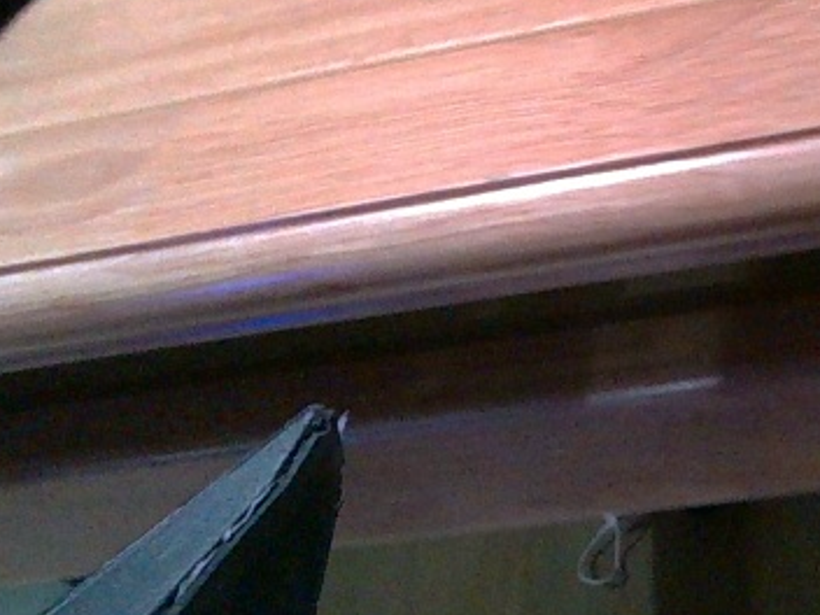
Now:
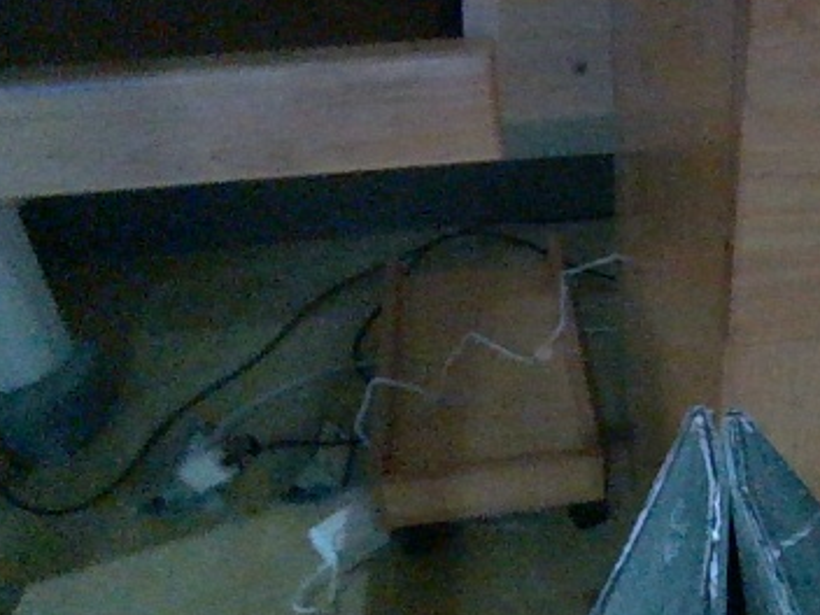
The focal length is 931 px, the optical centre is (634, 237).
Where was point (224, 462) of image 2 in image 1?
hidden
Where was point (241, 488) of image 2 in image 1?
hidden
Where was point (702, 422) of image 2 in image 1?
on the gripper
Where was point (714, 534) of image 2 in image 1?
on the gripper
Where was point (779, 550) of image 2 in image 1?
on the gripper
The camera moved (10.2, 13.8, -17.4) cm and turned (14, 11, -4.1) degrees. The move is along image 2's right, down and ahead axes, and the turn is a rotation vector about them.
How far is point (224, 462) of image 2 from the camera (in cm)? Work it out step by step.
Match in image 1: hidden, so can't triangulate
Depth ≈ 104.0 cm
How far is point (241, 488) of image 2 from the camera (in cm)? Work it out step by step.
Match in image 1: hidden, so can't triangulate
Depth ≈ 103.3 cm
